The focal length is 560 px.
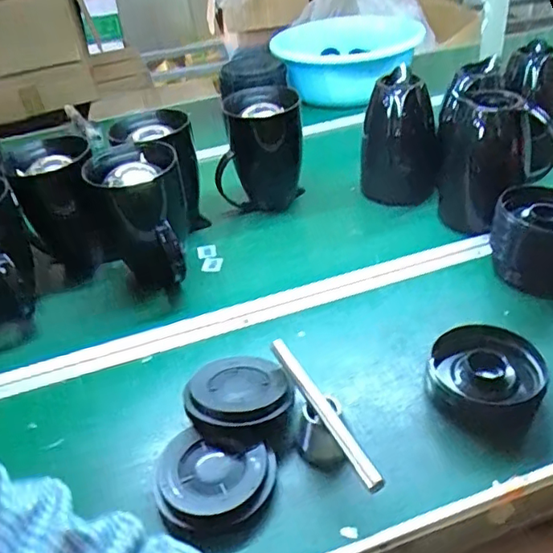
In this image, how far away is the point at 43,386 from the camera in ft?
2.365

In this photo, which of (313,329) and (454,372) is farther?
(313,329)

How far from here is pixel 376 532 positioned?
518mm

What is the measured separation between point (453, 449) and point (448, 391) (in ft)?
0.224

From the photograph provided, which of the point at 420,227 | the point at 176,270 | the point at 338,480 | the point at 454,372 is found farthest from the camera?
the point at 420,227

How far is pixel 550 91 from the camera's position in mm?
989

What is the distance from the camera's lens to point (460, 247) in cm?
86.5

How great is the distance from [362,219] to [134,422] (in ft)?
1.710

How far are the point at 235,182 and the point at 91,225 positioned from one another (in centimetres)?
30.2

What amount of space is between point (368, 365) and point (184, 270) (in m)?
0.315

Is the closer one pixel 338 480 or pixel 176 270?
pixel 338 480

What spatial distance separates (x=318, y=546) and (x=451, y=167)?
63.4cm

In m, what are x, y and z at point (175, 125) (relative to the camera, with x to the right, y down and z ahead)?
(-0.163, -0.244, 0.902)

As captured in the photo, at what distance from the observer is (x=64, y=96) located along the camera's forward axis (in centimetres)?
200.9

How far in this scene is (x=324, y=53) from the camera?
1.613m

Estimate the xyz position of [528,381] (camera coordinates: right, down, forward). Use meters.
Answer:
(0.266, 0.111, 0.589)

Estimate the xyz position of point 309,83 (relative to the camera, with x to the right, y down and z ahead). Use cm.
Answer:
(7.9, -47.1, 136.0)

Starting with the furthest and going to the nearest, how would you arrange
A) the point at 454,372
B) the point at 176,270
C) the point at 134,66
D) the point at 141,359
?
the point at 134,66 > the point at 176,270 > the point at 141,359 > the point at 454,372

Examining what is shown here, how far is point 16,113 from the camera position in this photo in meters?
1.827

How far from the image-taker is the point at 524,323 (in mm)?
742

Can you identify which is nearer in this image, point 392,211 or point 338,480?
point 338,480

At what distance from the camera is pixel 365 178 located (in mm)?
1019

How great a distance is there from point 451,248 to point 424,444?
0.366 metres
